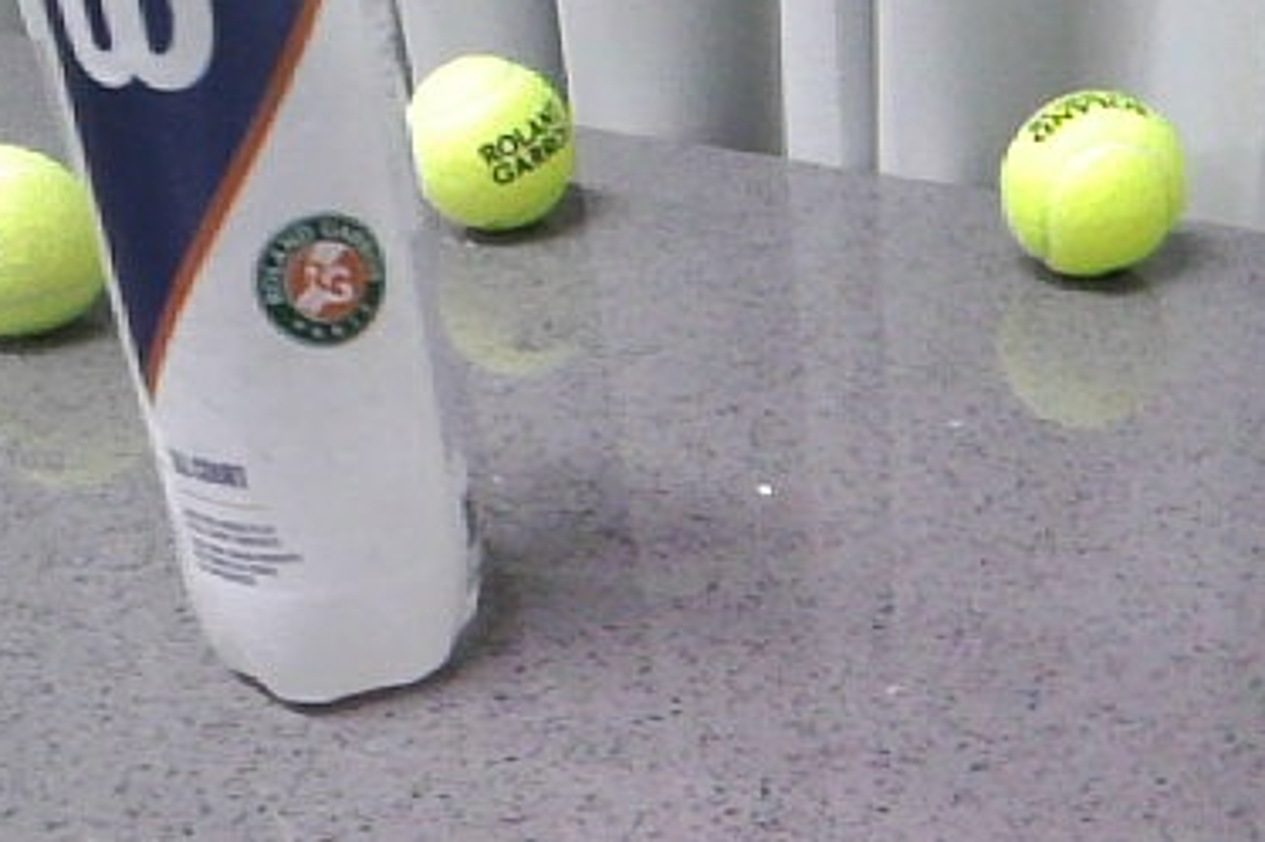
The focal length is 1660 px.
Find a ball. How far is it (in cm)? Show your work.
Position in the image: (1090, 180)
Endpoints: (1027, 249), (1161, 115)
Span in pixels = √((1161 - 1027)² + (249 - 115)²) = 190 px
True span ≈ 6.7 cm
Depth = focal length · true span / span in pixels = 1660 · 6.7 / 190 = 58.5 cm
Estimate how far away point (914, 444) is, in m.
0.540
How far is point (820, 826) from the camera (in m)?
0.389
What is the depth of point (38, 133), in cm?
81.0
